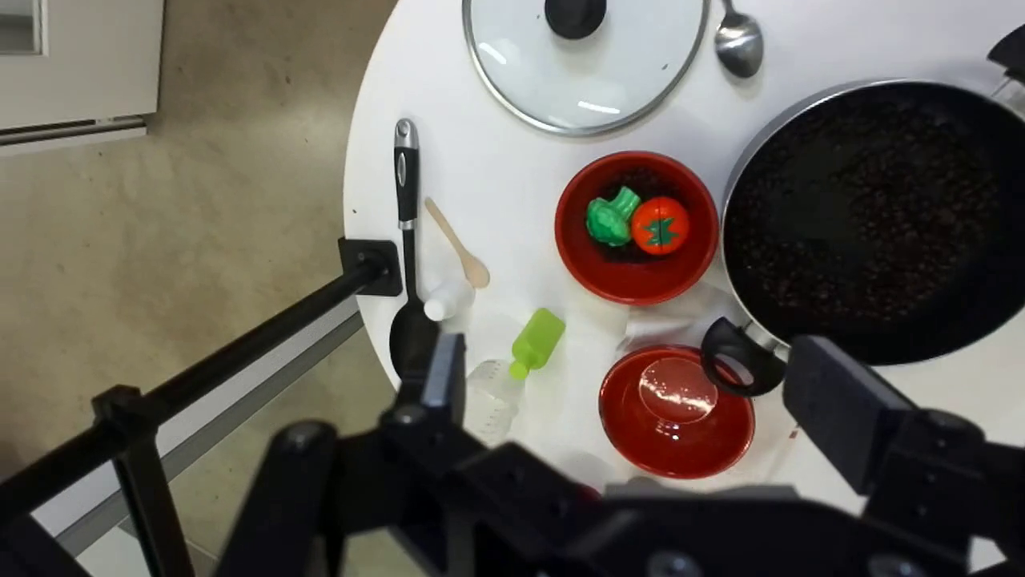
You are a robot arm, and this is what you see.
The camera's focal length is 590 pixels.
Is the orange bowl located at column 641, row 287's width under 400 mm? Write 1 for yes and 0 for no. 1
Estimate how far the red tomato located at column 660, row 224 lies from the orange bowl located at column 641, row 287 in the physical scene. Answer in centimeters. 7.8 cm.
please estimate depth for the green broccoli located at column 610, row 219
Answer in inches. 24.0 in.
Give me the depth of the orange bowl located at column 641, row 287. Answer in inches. 24.9 in.
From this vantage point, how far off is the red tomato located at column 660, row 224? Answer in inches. 23.1 in.
